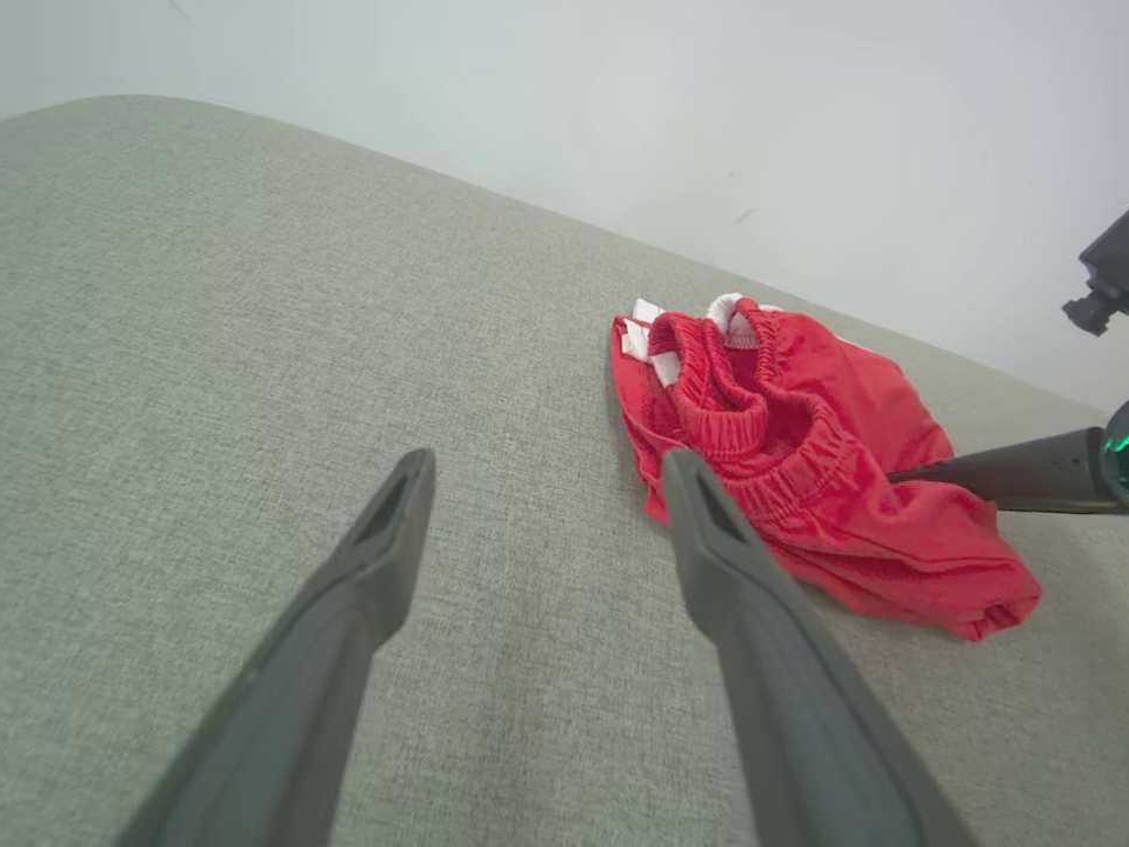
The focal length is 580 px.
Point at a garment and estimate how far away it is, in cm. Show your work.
Location: (796, 409)
Opposite edges: (613, 362), (1006, 544)
Span in the image = sqrt((1006 - 613)^2 + (544 - 362)^2) = 433 px
Real span: about 15.8 cm
Distance from the camera = focal length * real span / span in the image = 580 * 15.8 / 433 = 21.2 cm
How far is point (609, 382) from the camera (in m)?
0.26
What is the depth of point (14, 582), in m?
0.14
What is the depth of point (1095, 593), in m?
0.26
